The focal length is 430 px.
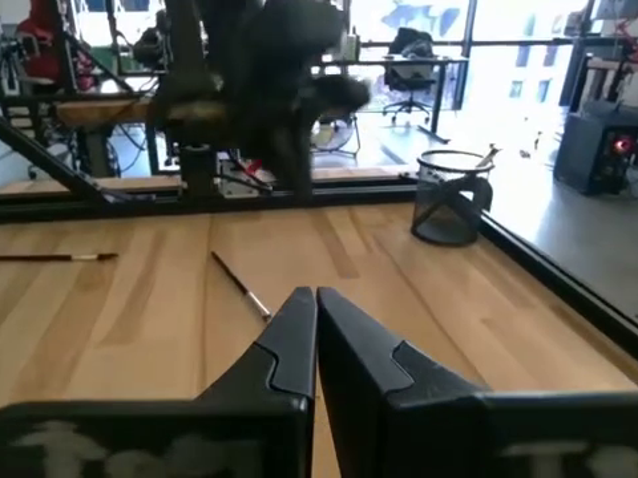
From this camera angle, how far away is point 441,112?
15.216 feet

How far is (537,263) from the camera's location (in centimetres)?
48.0

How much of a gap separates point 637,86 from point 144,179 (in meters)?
3.810

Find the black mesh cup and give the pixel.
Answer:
(451, 199)

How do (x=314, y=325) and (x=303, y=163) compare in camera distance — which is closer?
(x=314, y=325)

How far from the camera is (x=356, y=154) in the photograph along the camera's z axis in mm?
3677

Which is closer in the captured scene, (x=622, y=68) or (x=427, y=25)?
(x=622, y=68)

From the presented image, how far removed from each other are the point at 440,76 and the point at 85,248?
454.9 centimetres

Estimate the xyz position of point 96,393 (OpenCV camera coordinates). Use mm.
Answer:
(-164, 114, 305)

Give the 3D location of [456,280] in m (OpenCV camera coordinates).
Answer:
(0.143, 0.044, 0.470)

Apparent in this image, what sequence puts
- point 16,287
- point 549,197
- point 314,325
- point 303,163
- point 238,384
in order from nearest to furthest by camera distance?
1. point 238,384
2. point 314,325
3. point 303,163
4. point 16,287
5. point 549,197

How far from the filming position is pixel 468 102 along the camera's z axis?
4.557 metres

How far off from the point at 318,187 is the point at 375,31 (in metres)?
3.945

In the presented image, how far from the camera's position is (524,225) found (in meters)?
2.634

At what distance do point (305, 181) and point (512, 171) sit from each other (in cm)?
360.1

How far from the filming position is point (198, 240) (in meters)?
0.534

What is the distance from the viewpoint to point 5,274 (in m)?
0.445

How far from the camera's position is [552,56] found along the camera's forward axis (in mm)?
4318
